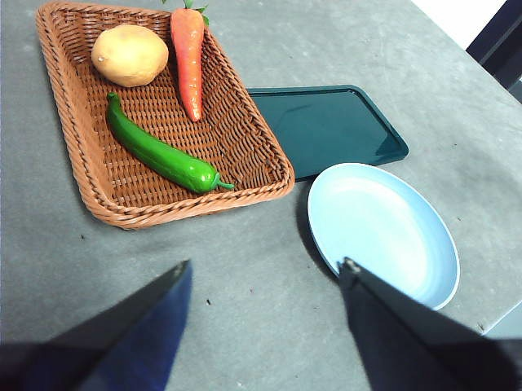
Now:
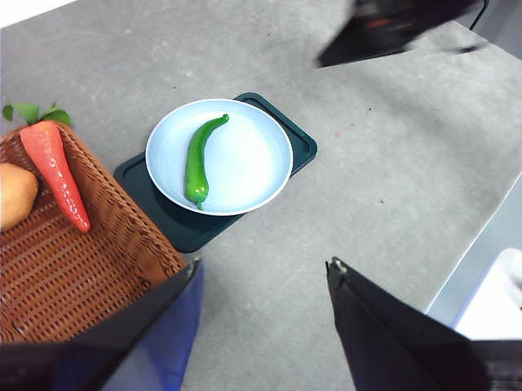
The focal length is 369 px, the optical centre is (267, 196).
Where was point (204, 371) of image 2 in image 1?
[273, 286]
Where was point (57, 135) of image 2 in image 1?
[202, 28]
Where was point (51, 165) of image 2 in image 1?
[189, 48]
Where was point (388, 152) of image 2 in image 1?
[469, 183]
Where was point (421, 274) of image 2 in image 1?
[490, 293]
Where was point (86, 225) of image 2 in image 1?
[198, 114]
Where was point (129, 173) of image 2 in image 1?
hidden
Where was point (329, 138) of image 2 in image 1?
[418, 150]
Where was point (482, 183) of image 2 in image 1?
out of view
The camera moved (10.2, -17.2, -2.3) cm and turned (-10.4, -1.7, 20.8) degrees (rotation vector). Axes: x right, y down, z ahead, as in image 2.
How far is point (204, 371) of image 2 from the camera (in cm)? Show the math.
Same point in image 1: (273, 286)
Lens distortion: small
Corrected for the turn = (273, 286) rotated by (10.4, 1.7, -20.8) degrees = (302, 209)
Shift in y = 209 - 371 = -162 px
Pixels from centre = 209 - 196 = 13 px
Depth = (focal length * move down - pixels from centre * move ahead) / shift = (369 * (-17.2) - 13 * (-2.3)) / (-162) = (-6346.8 - (-29.9)) / (-162) = -6316.9 / (-162) = 39.0 cm
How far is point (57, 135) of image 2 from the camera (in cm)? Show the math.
Same point in image 1: (202, 28)
Lens distortion: small
Corrected for the turn = (202, 28) rotated by (10.4, 1.7, -20.8) degrees = (134, -21)
Shift in y = -21 - 135 = -156 px
Pixels from centre = -21 - 196 = -217 px
Depth = (focal length * move down - pixels from centre * move ahead) / shift = (369 * (-17.2) - (-217) * (-2.3)) / (-156) = (-6346.8 - 499.1) / (-156) = -6845.9 / (-156) = 43.9 cm
